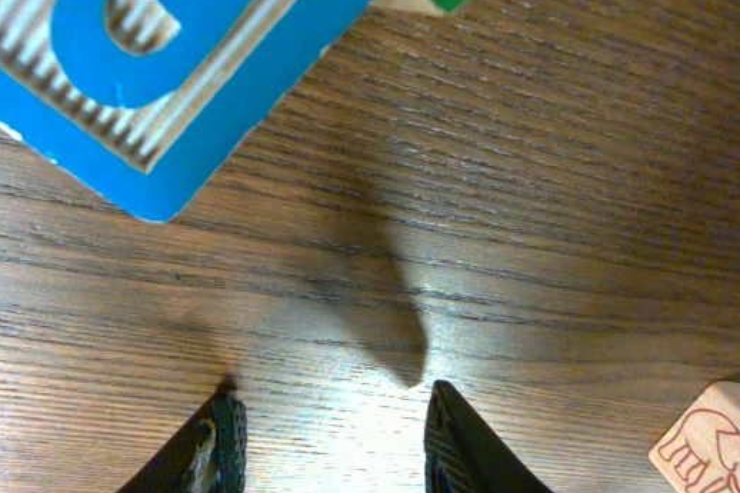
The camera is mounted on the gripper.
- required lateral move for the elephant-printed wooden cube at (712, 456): right
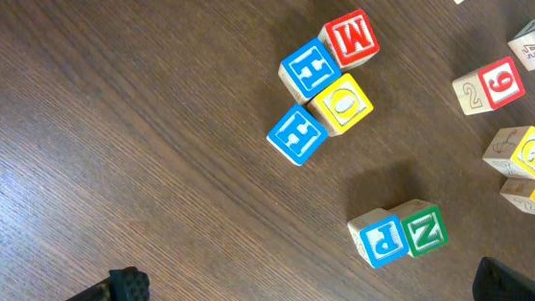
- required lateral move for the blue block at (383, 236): right
